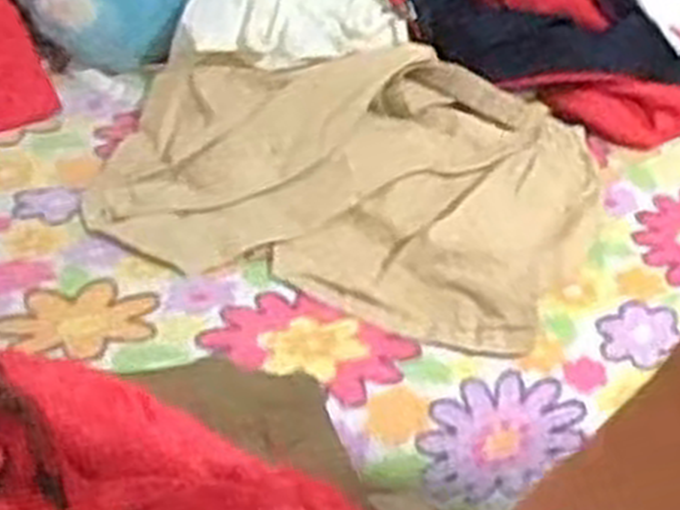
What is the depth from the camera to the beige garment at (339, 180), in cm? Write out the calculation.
Opposite edges: (141, 105), (592, 238)
Physical span parallel to the image plane: about 37.8 cm
Span in pixels = sqrt((592 - 141)^2 + (238 - 105)^2) = 470 px
Focal length: about 1170 px
Distance = focal length * physical span / span in pixels = 1170 * 37.8 / 470 = 94.1 cm
